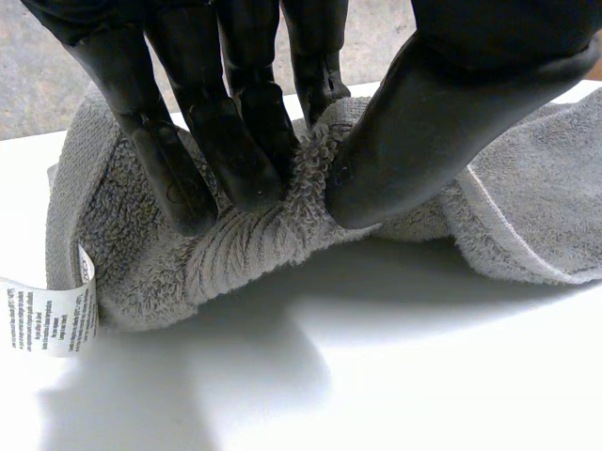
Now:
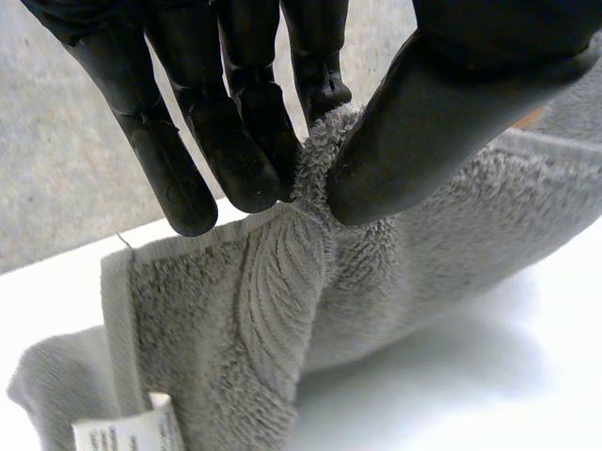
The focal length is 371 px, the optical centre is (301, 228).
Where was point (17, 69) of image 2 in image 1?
out of view
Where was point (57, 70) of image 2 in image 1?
out of view
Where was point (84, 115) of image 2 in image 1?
out of view
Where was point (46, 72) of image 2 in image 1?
out of view
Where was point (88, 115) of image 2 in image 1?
out of view
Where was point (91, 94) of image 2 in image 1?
out of view
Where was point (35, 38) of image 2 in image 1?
out of view
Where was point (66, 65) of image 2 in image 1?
out of view
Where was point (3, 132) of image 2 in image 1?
out of view
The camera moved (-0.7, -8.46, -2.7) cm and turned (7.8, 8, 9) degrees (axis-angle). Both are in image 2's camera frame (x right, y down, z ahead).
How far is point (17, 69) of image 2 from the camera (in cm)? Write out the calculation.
Same point in image 1: out of view, so can't triangulate
Estimated depth ≈ 53.2 cm
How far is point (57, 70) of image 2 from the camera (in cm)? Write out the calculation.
Same point in image 1: out of view, so can't triangulate
Estimated depth ≈ 56.2 cm
